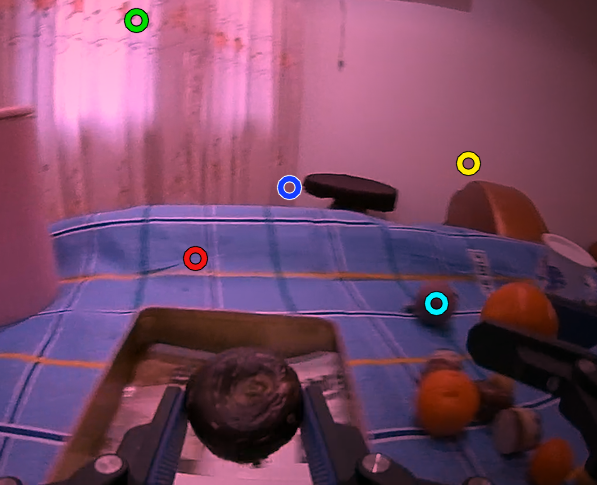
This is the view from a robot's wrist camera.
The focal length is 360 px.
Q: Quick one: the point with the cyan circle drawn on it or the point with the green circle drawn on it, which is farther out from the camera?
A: The point with the green circle drawn on it
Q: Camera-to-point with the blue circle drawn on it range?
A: Approx. 260.2 cm
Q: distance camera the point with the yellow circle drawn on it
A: Approx. 237.7 cm
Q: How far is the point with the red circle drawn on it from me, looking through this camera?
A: Approx. 40.6 cm
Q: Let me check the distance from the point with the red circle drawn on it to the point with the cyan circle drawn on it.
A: Approx. 27.3 cm
